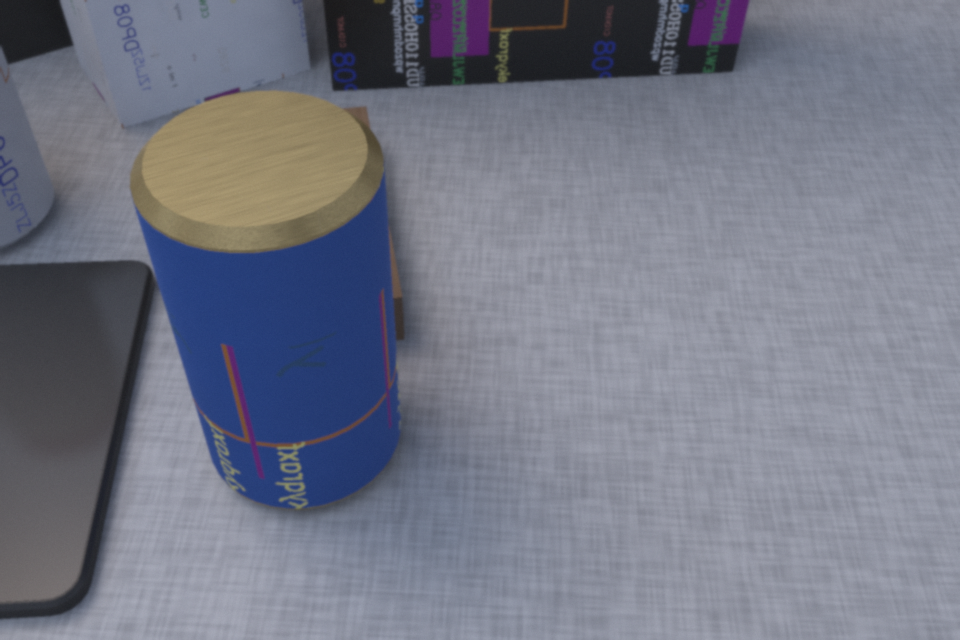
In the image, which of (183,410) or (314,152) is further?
(183,410)

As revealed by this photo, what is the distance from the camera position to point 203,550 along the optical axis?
31.6 cm

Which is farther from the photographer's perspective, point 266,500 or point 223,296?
point 266,500

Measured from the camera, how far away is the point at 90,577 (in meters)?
0.305

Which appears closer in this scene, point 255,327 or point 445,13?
point 255,327

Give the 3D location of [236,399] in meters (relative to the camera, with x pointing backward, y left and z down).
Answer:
(-0.283, 0.069, 0.023)

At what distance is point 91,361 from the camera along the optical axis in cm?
35.9

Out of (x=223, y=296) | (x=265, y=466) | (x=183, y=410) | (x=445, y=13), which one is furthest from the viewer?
(x=445, y=13)

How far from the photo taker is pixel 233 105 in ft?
0.898

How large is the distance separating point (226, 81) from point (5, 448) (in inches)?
8.76

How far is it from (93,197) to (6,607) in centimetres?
20.0

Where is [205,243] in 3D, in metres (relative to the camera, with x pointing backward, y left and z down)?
(-0.240, 0.066, -0.018)

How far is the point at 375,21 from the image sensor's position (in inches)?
18.42

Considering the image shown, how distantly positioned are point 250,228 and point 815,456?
0.701 feet

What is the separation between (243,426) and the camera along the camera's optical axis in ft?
0.959

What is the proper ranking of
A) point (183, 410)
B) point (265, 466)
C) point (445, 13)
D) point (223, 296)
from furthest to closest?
1. point (445, 13)
2. point (183, 410)
3. point (265, 466)
4. point (223, 296)

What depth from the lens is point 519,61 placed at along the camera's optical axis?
0.492m

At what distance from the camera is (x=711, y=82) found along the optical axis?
0.505m

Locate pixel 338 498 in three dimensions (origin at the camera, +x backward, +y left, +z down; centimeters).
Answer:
(-32.3, 4.6, 5.8)

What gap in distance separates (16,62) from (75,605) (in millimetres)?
321

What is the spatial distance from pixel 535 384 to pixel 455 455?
43mm

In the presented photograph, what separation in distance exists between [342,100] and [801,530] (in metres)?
0.297

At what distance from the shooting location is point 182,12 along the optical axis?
0.448 metres
